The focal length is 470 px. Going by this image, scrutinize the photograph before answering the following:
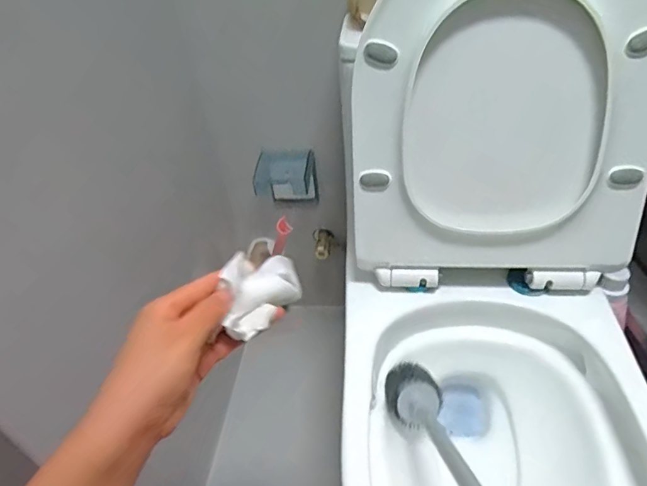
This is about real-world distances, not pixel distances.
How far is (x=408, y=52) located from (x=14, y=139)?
1.354 feet

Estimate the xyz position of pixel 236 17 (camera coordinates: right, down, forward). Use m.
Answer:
(-0.112, -0.291, 0.605)

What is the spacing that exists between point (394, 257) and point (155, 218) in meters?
0.334

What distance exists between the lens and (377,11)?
536 millimetres

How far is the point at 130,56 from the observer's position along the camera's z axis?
472 millimetres

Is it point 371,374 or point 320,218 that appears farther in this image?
point 320,218

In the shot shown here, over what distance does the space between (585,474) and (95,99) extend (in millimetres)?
700

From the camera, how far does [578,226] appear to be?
0.604 metres

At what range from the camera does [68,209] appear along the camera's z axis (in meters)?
0.499

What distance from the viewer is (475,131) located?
1.923ft

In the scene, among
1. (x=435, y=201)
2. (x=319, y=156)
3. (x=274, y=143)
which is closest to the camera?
(x=435, y=201)

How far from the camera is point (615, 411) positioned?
56.4 centimetres

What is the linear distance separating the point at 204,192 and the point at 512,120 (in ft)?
1.635

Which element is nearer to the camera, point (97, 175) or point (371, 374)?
point (97, 175)

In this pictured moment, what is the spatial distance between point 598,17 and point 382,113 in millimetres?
251

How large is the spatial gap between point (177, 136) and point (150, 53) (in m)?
0.141

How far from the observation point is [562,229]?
611 mm

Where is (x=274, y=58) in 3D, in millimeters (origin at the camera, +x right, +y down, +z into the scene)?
(-75, -282, 716)

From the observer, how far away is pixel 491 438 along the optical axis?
717mm

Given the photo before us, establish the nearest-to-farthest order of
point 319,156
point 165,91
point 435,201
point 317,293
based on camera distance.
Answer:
point 165,91 < point 435,201 < point 319,156 < point 317,293

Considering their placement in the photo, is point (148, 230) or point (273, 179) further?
point (273, 179)

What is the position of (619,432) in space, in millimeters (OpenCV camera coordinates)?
(350, 223, 553)

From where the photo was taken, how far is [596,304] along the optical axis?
64.2cm
